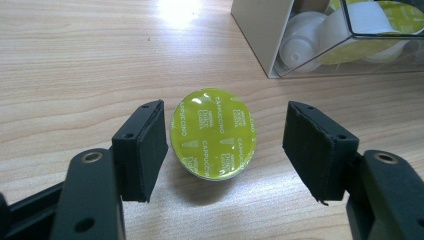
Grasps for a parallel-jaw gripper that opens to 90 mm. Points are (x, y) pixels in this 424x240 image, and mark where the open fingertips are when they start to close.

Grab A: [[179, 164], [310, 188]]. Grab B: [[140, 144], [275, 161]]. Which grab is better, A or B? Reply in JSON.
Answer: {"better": "B", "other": "finger_hits_object"}

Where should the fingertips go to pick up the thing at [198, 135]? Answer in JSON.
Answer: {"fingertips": [[157, 130], [264, 168]]}

